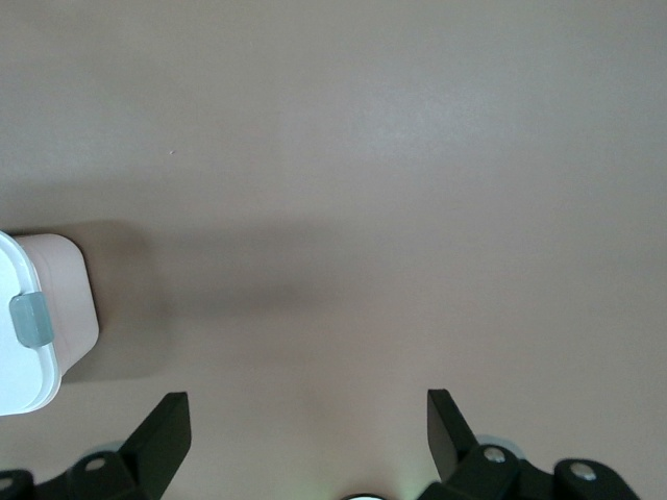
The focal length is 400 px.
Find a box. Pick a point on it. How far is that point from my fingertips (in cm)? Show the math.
Where the fingertips would meet: pixel (309, 398), depth ≈ 16.4 cm
Box: pixel (47, 314), depth ≈ 48.9 cm
Forward = object depth - fingertip depth = 48.9 - 16.4 = 32.5 cm
Right of the fingertips ≈ -34.2 cm
Down from the fingertips ≈ 1.7 cm
Straight-line distance = √(forward² + right² + down²) = √(32.5² + (-34.2)² + 1.7²) = 47.2 cm
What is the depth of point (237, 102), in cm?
56.1
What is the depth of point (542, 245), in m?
0.590
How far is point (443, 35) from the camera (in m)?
0.534
